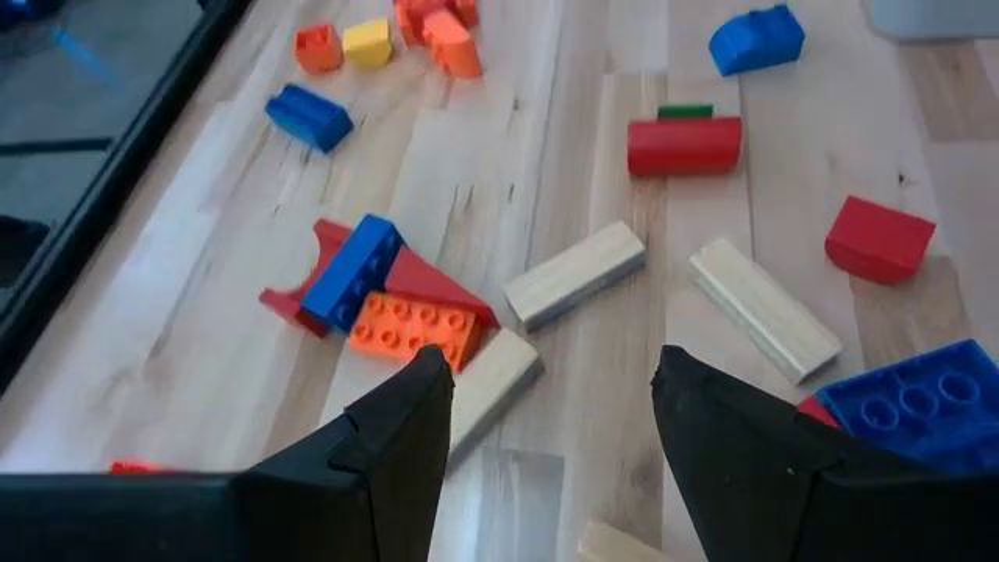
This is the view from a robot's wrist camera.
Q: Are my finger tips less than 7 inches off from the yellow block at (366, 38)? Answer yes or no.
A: no
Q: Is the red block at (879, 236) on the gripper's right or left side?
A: right
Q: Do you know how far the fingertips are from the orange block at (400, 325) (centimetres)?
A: 16.9 centimetres
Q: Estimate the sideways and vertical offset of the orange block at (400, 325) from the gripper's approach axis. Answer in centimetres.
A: left 6.5 centimetres, then down 5.5 centimetres
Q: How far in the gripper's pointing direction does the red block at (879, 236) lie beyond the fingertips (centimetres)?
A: 13.3 centimetres
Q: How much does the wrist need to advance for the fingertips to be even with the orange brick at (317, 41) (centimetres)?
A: 36.0 centimetres
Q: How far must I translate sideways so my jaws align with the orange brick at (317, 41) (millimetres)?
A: left 165 millimetres
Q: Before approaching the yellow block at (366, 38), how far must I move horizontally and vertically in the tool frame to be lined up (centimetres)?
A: left 12.2 centimetres, then up 10.4 centimetres
